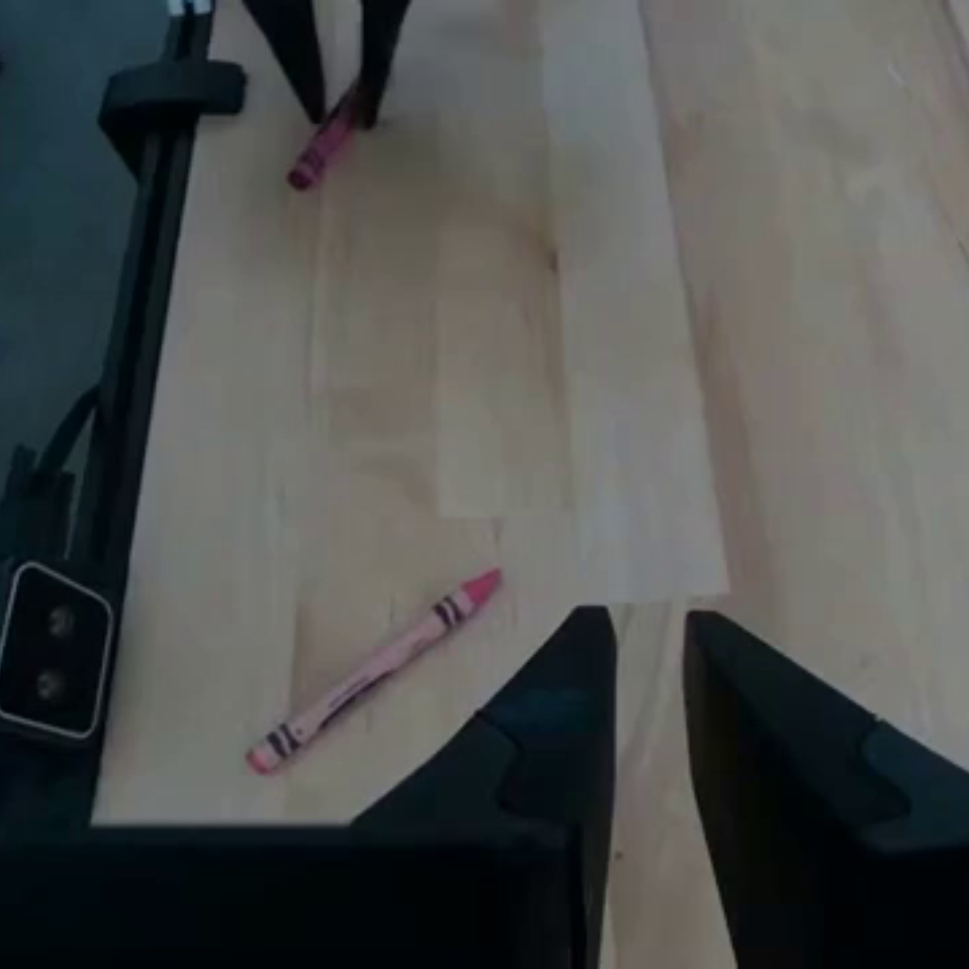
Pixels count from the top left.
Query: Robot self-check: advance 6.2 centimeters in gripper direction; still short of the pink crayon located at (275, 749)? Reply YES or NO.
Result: YES.
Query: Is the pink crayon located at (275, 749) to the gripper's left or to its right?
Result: left
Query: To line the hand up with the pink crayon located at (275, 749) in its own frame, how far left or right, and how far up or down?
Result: Left by 9.8 centimeters; down by 10.7 centimeters.
